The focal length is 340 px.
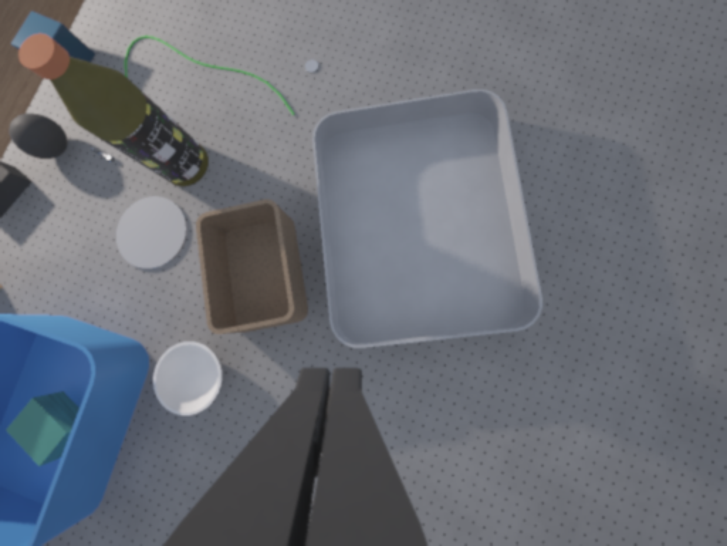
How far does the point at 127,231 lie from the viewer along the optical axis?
453 mm

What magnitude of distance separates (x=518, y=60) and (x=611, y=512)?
532 millimetres

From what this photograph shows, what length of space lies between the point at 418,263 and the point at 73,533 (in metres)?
0.520

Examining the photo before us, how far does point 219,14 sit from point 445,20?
0.318 meters

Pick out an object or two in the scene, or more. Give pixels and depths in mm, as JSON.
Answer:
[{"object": "bottle", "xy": [117, 113], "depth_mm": 320}, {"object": "tray", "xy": [423, 221], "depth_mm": 420}, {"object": "coaster", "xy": [151, 232], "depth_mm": 450}, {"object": "coin", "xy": [311, 66], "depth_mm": 465}, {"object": "block", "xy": [44, 427], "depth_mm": 388}, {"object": "bin", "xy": [250, 268], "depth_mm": 432}]

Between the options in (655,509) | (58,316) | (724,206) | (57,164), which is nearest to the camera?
(655,509)

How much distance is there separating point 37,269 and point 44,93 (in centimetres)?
26.0

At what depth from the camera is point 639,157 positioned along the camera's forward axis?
0.410 m

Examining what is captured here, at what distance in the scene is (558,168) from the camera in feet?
1.368

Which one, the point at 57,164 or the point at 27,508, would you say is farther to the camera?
the point at 57,164

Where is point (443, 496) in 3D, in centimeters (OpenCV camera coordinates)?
(8.8, 24.5, 37.8)

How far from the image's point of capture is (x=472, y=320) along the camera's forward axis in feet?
1.307

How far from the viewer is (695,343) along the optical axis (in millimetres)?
377

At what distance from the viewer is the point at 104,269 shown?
0.453 metres

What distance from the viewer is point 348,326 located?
0.410 m

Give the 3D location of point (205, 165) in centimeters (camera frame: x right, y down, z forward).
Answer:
(-20.8, -14.1, 45.3)

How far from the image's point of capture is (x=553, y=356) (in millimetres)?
388

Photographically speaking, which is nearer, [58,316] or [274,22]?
[58,316]
